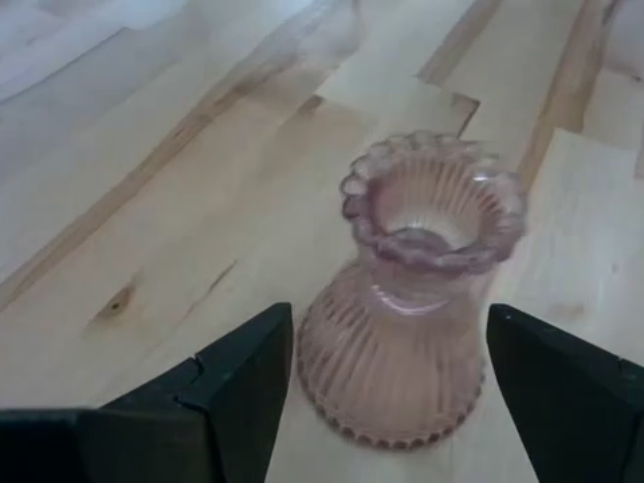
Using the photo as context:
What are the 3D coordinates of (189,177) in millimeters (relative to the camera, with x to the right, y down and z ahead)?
(-67, -33, 228)

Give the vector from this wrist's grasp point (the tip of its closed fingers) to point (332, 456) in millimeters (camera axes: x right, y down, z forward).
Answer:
(-14, 55, 42)

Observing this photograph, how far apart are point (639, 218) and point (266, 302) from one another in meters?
0.18

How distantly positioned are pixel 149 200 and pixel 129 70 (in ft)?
0.36

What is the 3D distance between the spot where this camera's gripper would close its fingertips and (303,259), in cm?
9.4

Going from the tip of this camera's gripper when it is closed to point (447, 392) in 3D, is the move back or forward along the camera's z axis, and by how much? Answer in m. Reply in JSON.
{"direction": "forward", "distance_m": 0.040}

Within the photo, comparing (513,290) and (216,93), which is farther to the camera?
(216,93)

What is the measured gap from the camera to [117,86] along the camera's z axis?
27.0 centimetres

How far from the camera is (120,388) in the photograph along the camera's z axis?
0.17 meters

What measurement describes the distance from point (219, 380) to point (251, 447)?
0.71 inches

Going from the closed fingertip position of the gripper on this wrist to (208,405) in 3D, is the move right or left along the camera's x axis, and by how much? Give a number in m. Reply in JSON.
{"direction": "left", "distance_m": 0.033}

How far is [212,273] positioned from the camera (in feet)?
0.64

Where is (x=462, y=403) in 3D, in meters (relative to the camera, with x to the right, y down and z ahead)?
(0.050, 0.058, 0.152)

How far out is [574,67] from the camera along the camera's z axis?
0.868ft

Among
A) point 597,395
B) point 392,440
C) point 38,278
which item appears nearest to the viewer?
point 597,395

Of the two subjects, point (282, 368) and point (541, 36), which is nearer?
point (282, 368)

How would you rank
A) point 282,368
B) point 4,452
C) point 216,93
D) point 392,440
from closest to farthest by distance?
point 4,452
point 282,368
point 392,440
point 216,93

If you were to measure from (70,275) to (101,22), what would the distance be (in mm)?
200

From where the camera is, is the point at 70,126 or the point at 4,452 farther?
the point at 70,126

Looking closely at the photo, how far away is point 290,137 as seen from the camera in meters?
0.24

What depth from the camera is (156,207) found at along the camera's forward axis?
0.712 ft

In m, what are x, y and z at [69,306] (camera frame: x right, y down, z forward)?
(-0.104, 0.027, 0.186)

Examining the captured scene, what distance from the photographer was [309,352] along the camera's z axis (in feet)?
0.54

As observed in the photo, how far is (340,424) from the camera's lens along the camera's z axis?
0.505ft

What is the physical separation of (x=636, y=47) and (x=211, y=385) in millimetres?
347

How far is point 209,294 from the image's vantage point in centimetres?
18.9

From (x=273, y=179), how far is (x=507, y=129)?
0.430 feet
